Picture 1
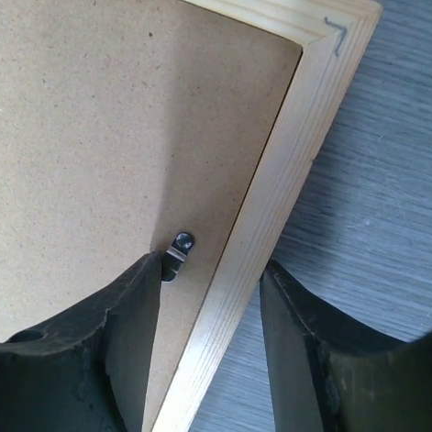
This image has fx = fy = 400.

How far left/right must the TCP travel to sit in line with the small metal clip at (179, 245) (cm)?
1.1 to the left
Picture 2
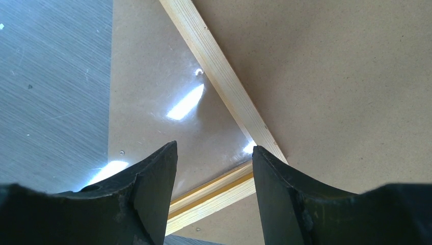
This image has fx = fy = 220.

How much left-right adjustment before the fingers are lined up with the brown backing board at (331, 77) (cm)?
9.7 to the right
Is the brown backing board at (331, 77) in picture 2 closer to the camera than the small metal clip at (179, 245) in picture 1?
No.
